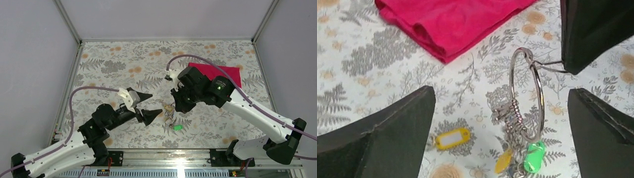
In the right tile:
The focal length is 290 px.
[request] does the tool need to go right to center on the green-headed key at column 534, row 156
[reply] Yes
[request] Along the approach vector, what's the offset from the TCP to the yellow-headed key at column 504, row 161? Round it.
[reply] 5 centimetres
[request] Side offset from my fingertips to the folded red cloth at column 462, row 1? Round it.
[reply] 8 centimetres left
[request] How far in front of the end effector tip, along its axis, is the folded red cloth at column 462, row 1? Round it.
[reply] 36 centimetres
